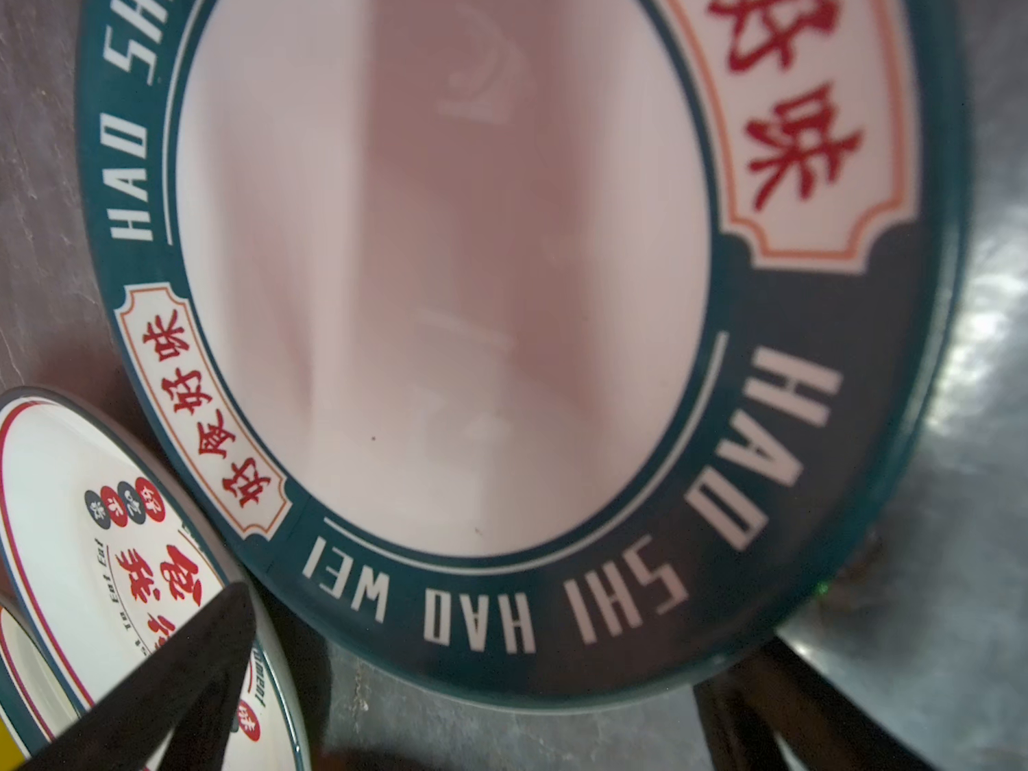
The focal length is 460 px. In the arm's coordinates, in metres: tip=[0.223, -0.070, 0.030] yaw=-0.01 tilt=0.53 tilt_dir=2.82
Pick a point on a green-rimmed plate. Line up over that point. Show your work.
Green-rimmed plate: at (439, 269)
Going straight down, the gripper lands at: (490, 561)
Offset right in the picture: about -0.017 m
Offset up in the picture: about 0.062 m
Picture right, in the arm's axes = (cos(yaw), sin(yaw)) = (cos(-0.01), sin(-0.01)) = (1.000, -0.010)
Picture up, in the arm's axes = (-sin(yaw), cos(yaw)) = (0.010, 1.000)
Move = offset right * picture right + offset up * picture up = -0.017 * (1.000, -0.010) + 0.062 * (0.010, 1.000) = (-0.016, 0.062) m
New position = tip + move = (0.223, -0.070) + (-0.016, 0.062) = (0.207, -0.008) m
Distance to move = sqrt((-0.016)^2 + 0.062^2) = 0.064 m
Lined up before the move (within 0.02 m)? 0.064 >= 0.02, so no
